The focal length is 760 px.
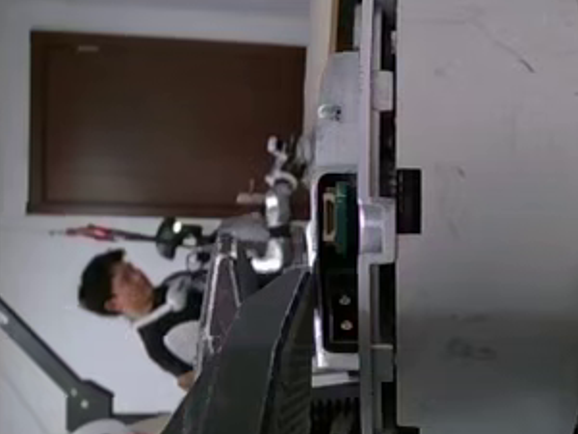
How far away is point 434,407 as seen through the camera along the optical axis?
103mm

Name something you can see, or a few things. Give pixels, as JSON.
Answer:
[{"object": "person", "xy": [133, 299]}]

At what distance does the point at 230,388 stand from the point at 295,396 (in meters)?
0.01

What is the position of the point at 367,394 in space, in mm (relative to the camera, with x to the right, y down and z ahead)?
(11, 24, 104)

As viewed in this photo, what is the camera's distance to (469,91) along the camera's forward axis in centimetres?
9.0

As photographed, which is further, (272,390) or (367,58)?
(367,58)

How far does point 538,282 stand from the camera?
0.283 ft

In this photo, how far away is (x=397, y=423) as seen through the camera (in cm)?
10.3

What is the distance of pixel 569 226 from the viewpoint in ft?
0.28

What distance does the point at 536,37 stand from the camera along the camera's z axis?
91 mm

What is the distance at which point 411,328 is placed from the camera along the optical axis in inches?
3.50

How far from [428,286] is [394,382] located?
0.02 m

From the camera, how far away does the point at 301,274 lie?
3.83 inches

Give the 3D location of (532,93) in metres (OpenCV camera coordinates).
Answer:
(0.029, -0.015, 0.089)
